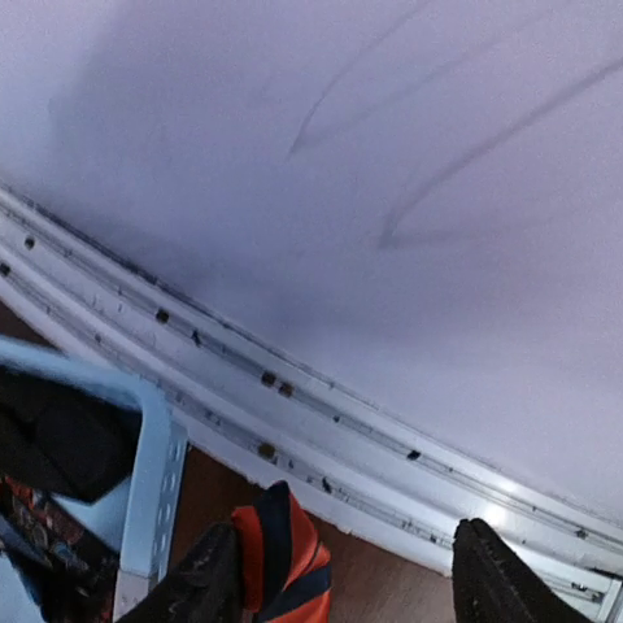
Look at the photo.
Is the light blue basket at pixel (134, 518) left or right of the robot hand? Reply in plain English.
The side of the gripper that the light blue basket at pixel (134, 518) is on is the left.
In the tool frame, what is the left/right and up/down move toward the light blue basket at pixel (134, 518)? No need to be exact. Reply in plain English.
The sideways and vertical offset from the gripper's axis to the light blue basket at pixel (134, 518) is 0.07 meters left and 0.02 meters down.
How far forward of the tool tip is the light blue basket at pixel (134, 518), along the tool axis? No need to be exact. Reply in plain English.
Measured along the approach axis, the fingertips are short of the light blue basket at pixel (134, 518) by 0.02 meters.
